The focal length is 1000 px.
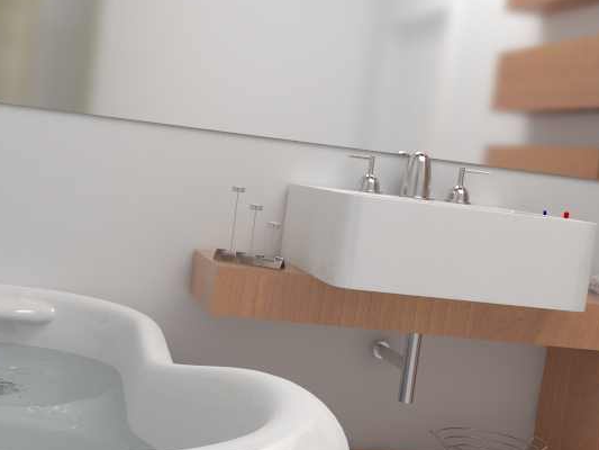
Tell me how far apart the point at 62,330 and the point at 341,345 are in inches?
32.6

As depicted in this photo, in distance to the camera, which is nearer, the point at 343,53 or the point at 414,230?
the point at 414,230

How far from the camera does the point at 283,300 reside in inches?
97.6

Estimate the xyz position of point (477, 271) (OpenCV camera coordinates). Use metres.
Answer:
(0.42, 0.11, 2.40)

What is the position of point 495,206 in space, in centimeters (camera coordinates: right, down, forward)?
(57, -5, 300)

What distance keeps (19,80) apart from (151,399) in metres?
1.15

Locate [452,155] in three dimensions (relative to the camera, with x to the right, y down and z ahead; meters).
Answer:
(0.44, -0.20, 2.94)

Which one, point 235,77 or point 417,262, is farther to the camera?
point 235,77

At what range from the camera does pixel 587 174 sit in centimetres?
306

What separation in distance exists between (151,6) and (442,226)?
0.99m

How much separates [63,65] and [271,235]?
74cm

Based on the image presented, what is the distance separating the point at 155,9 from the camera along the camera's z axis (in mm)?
2676

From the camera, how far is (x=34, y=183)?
2.64 meters

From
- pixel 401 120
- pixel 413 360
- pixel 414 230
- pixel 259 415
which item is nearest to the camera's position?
pixel 259 415

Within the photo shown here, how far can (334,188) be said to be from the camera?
2792 millimetres

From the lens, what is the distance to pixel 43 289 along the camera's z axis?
2580 mm

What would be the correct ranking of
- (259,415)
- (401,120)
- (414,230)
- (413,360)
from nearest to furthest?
(259,415)
(414,230)
(413,360)
(401,120)

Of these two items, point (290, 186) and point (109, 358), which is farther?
point (290, 186)

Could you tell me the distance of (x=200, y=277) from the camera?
263 centimetres

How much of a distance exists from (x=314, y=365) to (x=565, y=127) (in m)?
1.02

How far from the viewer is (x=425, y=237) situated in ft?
7.73

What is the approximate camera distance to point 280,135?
9.18 feet

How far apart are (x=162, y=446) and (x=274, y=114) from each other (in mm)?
1256
